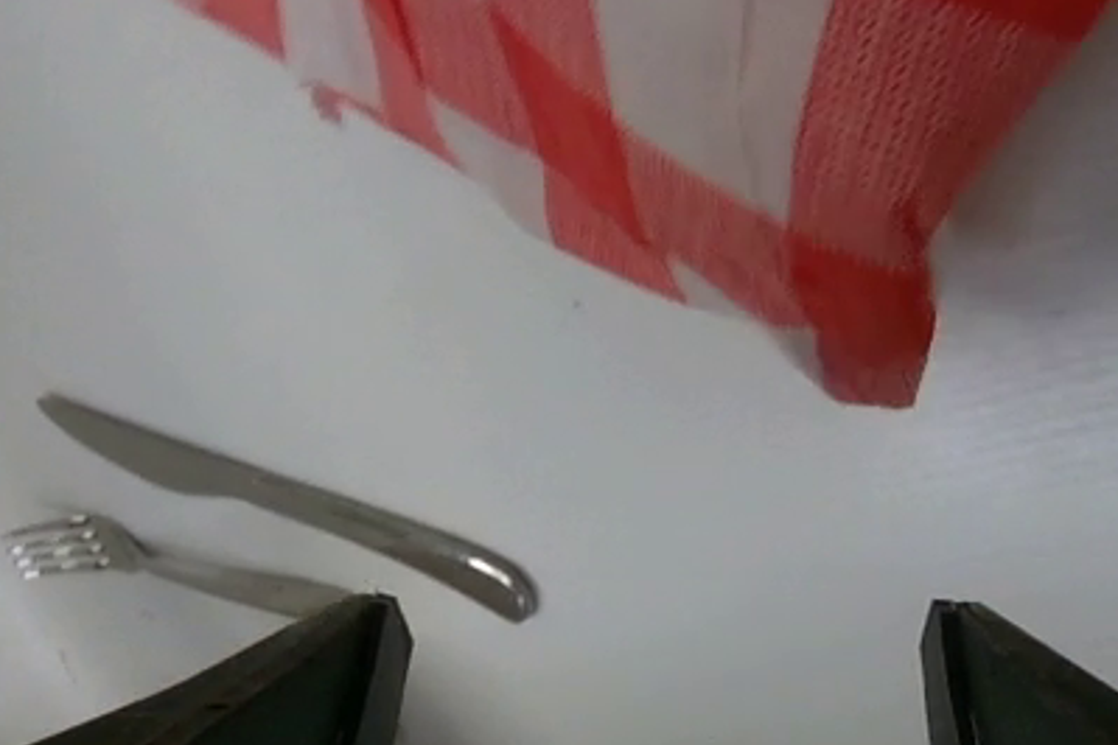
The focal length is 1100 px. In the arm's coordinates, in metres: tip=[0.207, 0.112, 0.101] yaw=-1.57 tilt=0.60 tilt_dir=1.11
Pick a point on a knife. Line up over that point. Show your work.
Knife: pixel (163, 460)
Going straight down, the gripper lands at: (917, 357)
Gap right in the image ~ -0.263 m
Gap up in the image ~ -0.111 m
Image right, in the arm's axes = (cos(yaw), sin(yaw)) = (cos(-1.57), sin(-1.57)) = (0.001, -1.000)
Image up, in the arm's axes = (-sin(yaw), cos(yaw)) = (1.000, 0.001)
Move = gap right * image right + gap up * image up = -0.263 * (0.001, -1.000) + (-0.111) * (1.000, 0.001) = (-0.111, 0.263) m
New position = tip + move = (0.207, 0.112) + (-0.111, 0.263) = (0.096, 0.375) m
Length of the move = sqrt((-0.111)**2 + 0.263**2) = 0.285 m
Lined up already (within 0.02 m)? 0.285 >= 0.02, so no
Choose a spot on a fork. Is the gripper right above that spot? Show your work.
Fork: pixel (82, 544)
Going straight down, the gripper lands at: (917, 357)
Gap right in the image ~ -0.342 m
Gap up in the image ~ -0.179 m
Image right, in the arm's axes = (cos(yaw), sin(yaw)) = (cos(-1.57), sin(-1.57)) = (0.001, -1.000)
Image up, in the arm's axes = (-sin(yaw), cos(yaw)) = (1.000, 0.001)
Move = gap right * image right + gap up * image up = -0.342 * (0.001, -1.000) + (-0.179) * (1.000, 0.001) = (-0.179, 0.342) m
New position = tip + move = (0.207, 0.112) + (-0.179, 0.342) = (0.028, 0.454) m
Length of the move = sqrt((-0.179)**2 + 0.342**2) = 0.386 m
Lined up (within 0.02 m)? 0.386 >= 0.02, so no
